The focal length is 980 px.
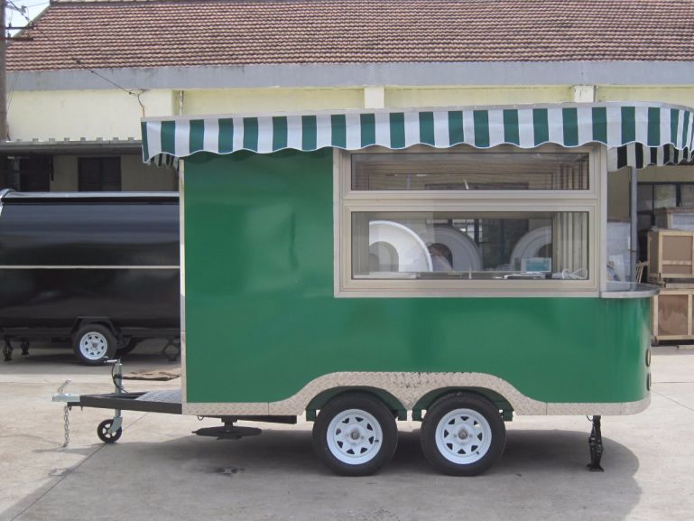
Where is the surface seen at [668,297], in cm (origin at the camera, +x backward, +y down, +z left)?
(-1570, 60, -520)

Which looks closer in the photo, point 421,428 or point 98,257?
point 421,428

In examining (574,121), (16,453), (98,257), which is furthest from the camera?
(98,257)

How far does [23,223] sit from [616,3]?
15.9 meters

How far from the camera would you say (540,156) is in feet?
24.4

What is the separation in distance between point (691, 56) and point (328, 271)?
51.4 feet

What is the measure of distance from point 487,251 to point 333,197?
1238 millimetres

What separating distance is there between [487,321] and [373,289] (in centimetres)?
90

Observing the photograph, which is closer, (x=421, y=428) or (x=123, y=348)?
(x=421, y=428)

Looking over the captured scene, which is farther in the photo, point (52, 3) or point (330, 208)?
point (52, 3)

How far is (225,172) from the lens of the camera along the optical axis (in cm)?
754

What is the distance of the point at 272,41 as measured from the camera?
21978 mm

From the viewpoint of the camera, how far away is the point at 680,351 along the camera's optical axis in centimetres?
1522

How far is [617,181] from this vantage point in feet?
64.3

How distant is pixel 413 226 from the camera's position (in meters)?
7.46

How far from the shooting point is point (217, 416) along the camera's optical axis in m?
7.58

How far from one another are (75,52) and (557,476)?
1758 centimetres

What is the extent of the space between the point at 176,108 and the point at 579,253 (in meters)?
14.1

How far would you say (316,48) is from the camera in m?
21.5

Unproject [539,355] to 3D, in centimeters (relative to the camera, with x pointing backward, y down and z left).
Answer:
(-731, 71, -145)

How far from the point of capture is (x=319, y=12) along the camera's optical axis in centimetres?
2392

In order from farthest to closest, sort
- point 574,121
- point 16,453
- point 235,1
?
1. point 235,1
2. point 16,453
3. point 574,121

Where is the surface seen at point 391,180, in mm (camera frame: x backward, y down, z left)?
(-7467, -609, -337)
